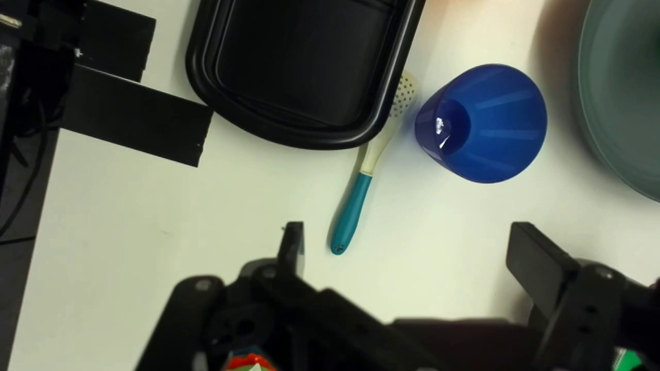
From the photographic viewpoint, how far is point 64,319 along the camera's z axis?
1.033 feet

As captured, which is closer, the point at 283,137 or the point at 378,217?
the point at 283,137

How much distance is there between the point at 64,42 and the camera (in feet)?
0.943

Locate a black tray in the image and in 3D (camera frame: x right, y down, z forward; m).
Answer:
(303, 62), at (-0.022, -0.100, 0.306)

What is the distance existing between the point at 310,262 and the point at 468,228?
150 millimetres

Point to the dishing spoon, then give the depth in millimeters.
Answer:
(352,211), 322 millimeters

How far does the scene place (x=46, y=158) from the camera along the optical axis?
0.310 m

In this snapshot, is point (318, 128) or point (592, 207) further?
point (592, 207)

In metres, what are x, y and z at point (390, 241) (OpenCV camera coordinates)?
(0.053, 0.050, 0.343)

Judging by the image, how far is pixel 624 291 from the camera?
0.108m

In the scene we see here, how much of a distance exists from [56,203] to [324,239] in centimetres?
21.7

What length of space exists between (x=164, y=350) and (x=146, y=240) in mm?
256

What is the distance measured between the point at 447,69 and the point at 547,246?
0.759ft

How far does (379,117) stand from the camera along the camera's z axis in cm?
29.3

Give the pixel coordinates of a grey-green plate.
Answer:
[626, 92]

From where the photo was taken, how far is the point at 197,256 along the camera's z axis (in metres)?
0.321

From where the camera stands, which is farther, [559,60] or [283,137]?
[559,60]

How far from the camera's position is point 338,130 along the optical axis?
0.297 m

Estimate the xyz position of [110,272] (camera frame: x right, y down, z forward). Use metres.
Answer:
(-0.183, 0.072, 0.314)

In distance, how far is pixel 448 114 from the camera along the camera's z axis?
0.329m

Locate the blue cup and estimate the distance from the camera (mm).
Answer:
[495,129], 300 mm
